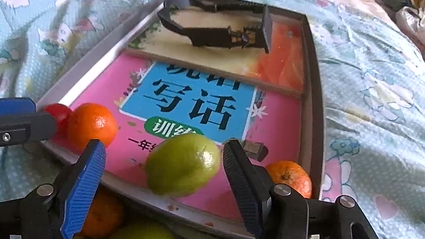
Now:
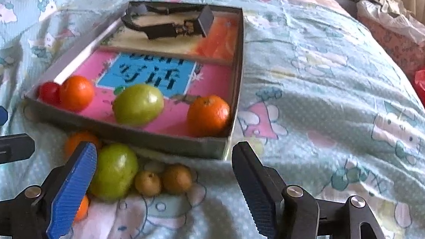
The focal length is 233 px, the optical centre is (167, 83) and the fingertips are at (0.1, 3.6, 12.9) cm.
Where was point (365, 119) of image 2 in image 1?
out of view
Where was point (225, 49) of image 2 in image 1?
[293, 72]
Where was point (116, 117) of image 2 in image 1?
[150, 180]
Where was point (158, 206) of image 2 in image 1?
out of view
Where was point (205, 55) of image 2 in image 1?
[269, 80]
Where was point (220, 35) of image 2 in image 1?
[283, 49]
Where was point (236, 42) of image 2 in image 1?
[305, 63]
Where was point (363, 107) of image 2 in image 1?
out of view
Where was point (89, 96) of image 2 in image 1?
[110, 136]
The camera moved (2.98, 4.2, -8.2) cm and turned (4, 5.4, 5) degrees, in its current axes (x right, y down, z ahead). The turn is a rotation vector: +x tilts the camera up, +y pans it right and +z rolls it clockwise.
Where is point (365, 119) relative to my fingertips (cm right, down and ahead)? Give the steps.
In image 1: out of view, so can't triangulate
Depth by eye ~ 19.4 cm
Right of the camera ~ 22.9 cm
Down from the camera ~ 4.1 cm
From the fingertips = (right, down, depth) - fingertips = (22.9, 4.1, 19.4) - (0.1, 3.6, 12.9) = (22.8, 0.5, 6.5) cm
Between the fingers? no
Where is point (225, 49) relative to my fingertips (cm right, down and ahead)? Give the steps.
In image 1: (293, 72)
Lens distortion: too large to triangulate
Depth by eye ~ 31.9 cm
Right of the camera ~ 8.3 cm
Down from the camera ~ -4.8 cm
From the fingertips = (right, down, depth) - fingertips = (8.3, -4.8, 31.9) - (0.1, 3.6, 12.9) = (8.2, -8.4, 19.0) cm
Between the fingers? no
